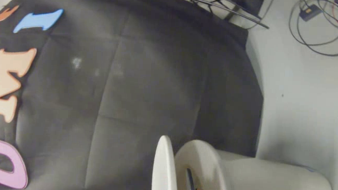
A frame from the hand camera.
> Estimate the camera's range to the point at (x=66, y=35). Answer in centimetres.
~65.3 cm
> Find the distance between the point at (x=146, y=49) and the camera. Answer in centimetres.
~68.2 cm
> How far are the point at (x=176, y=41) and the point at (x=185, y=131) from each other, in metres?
~0.442 m
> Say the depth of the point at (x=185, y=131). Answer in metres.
~0.640 m
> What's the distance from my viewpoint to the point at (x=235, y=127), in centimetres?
~66.9 cm
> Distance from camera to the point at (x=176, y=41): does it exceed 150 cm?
nope
